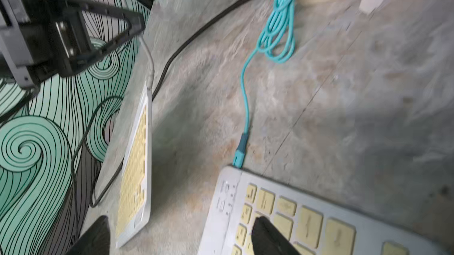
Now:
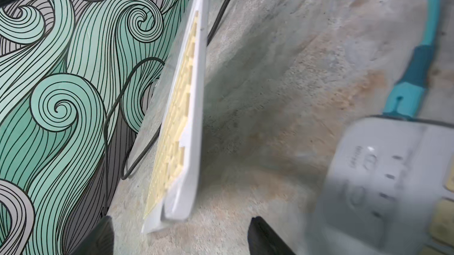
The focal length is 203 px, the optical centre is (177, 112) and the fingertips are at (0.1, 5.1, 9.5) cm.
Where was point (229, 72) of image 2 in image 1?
[171, 122]
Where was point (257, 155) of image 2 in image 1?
[186, 183]
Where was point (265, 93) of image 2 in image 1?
[190, 142]
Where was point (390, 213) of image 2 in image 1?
[230, 212]
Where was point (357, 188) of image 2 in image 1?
[222, 202]
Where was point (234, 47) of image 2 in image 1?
[174, 102]
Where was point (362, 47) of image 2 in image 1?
[229, 124]
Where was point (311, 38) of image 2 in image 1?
[211, 111]
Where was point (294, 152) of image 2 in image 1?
[203, 181]
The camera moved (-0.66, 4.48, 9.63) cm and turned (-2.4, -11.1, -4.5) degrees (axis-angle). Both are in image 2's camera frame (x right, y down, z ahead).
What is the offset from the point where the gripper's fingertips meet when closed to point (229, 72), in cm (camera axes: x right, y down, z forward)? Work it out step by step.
Same point in image 1: (171, 122)
Lens distortion: small, but non-square pixels can throw off triangulation
Estimated depth ~ 23.0 cm
Right of the camera ~ 5.8 cm
Down from the camera ~ -4.3 cm
Offset = (right, down, depth) - fingertips = (5.8, -4.3, 23.0) - (0.1, 5.1, 9.5) = (5.7, -9.4, 13.5) cm
Would closing now pinch that exact spot? no
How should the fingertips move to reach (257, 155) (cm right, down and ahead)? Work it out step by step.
Same point in image 1: (186, 183)
Lens distortion: small
Corrected for the turn = (186, 183) rotated by (2.4, 11.1, 4.5) degrees = (220, 177)
Shift in x = 220 - 257 = -37 px
Pixels from centre = 220 - 177 = 43 px
Depth = (focal length * move right - pixels from centre * move ahead) / shift = (203 * (-0.66) - 43 * 9.63) / (-37) = (-133.98 - 414.09) / (-37) = -548.07 / (-37) = 14.8 cm
Right of the camera ~ 5.8 cm
Down from the camera ~ 2.9 cm
Offset = (right, down, depth) - fingertips = (5.8, 2.9, 14.8) - (0.1, 5.1, 9.5) = (5.7, -2.2, 5.3) cm
Would closing now pinch that exact spot? no
